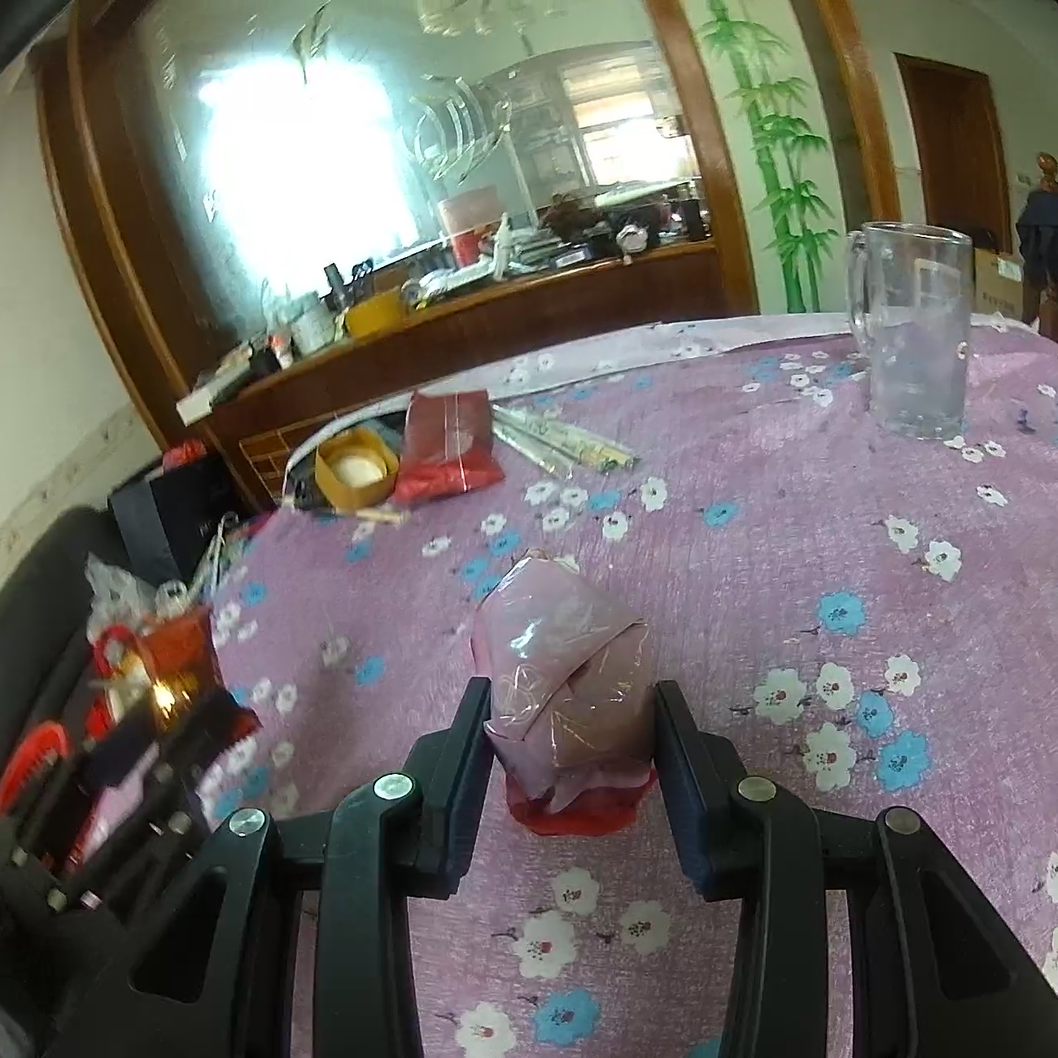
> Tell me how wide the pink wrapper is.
I'd estimate 35 millimeters.
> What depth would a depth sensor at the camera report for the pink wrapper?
Roughly 107 millimeters from the viewpoint.
